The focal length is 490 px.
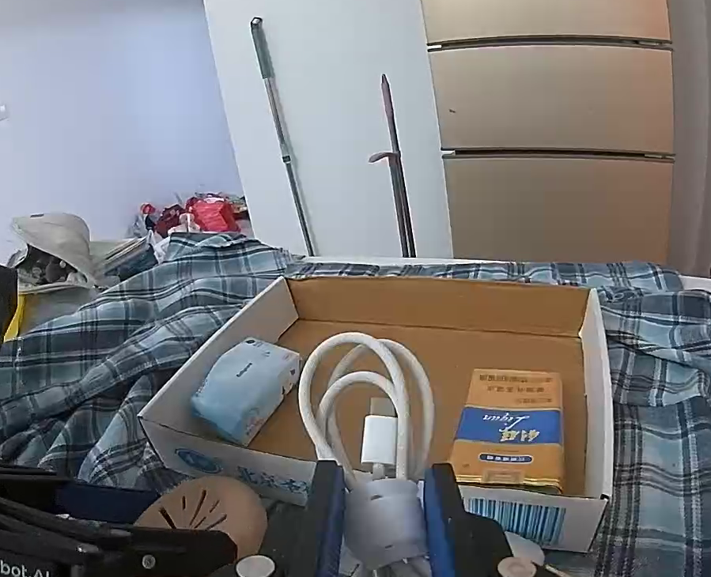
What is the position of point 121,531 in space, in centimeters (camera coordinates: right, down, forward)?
(-7.7, 7.6, 13.0)

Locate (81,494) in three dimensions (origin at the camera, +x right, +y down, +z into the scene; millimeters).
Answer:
(-137, 96, 196)

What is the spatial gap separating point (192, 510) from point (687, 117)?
162.0 cm

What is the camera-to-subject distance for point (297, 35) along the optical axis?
153.6 centimetres

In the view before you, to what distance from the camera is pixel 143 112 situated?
2.84 m

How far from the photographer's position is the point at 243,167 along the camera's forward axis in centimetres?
187.2

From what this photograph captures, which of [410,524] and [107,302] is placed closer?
[410,524]

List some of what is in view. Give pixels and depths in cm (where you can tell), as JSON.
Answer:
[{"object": "coiled white cable", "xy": [372, 394]}, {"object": "box", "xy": [253, 457], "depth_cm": 21.4}]

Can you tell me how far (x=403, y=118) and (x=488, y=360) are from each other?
4.559 ft

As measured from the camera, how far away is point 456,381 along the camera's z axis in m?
0.30

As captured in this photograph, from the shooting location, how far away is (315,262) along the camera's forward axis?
0.49 m

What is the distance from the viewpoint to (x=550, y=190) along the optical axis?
98.8cm

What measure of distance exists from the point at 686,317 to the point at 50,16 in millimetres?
3156

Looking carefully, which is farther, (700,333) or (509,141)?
(509,141)

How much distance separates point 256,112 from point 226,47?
29.7cm

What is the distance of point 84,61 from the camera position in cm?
237.0

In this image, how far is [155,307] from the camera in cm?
43.6

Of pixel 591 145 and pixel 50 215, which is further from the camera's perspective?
pixel 591 145
